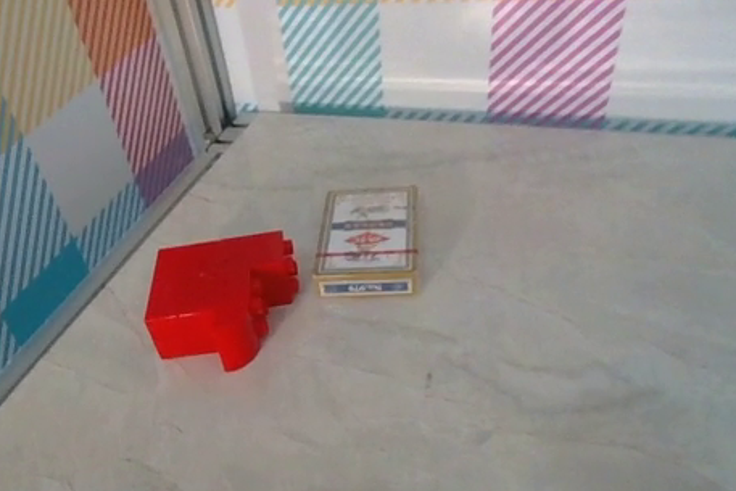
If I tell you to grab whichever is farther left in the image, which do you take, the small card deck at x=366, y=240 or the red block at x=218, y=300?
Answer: The red block.
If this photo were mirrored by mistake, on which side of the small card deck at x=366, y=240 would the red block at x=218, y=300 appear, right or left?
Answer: Right.
